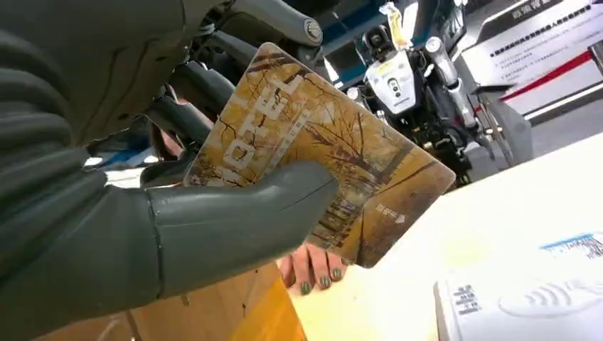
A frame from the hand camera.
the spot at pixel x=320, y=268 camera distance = 29.7 cm
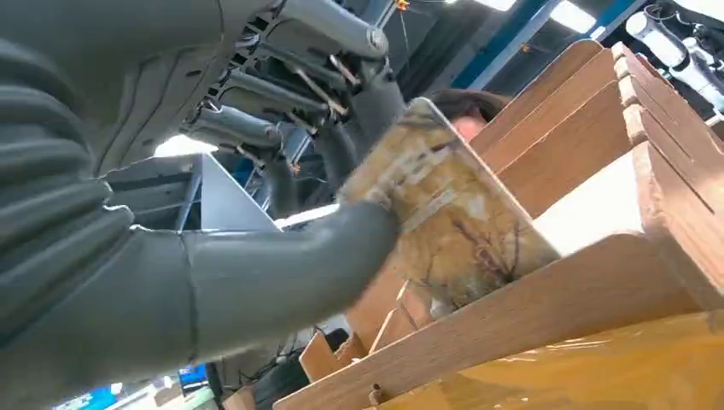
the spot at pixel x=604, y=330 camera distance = 6.8 cm
